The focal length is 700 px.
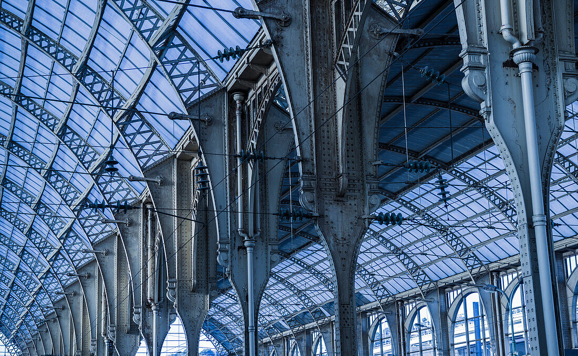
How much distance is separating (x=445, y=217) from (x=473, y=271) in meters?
4.56

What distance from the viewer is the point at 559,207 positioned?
1735 inches

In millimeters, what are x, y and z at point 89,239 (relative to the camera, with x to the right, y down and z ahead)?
(-13974, 4290, 48906)

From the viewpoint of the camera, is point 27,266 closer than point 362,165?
No

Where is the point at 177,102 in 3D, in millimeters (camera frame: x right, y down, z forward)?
(-4976, -3376, 31250)

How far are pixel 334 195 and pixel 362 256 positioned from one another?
46125 millimetres

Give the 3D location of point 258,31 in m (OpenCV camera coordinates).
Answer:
(-1.04, -4.95, 23.52)

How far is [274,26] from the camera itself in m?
18.2

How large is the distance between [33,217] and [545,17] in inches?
2108

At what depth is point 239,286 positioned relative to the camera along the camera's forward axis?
25328mm

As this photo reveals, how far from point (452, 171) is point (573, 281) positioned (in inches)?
396

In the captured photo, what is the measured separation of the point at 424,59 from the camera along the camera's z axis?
31.2 meters

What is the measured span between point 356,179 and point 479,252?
36.7m

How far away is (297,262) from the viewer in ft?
217

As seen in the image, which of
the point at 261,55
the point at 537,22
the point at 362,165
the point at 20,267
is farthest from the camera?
the point at 20,267

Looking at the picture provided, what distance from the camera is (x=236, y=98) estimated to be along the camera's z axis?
2708 centimetres

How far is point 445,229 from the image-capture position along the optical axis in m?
50.6

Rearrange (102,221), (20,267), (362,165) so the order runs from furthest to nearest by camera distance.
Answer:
(20,267), (102,221), (362,165)

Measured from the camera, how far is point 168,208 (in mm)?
35594

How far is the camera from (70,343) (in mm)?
69812

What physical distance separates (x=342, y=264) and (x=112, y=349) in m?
36.9

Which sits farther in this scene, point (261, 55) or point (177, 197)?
point (177, 197)

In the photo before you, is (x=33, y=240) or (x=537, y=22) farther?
(x=33, y=240)
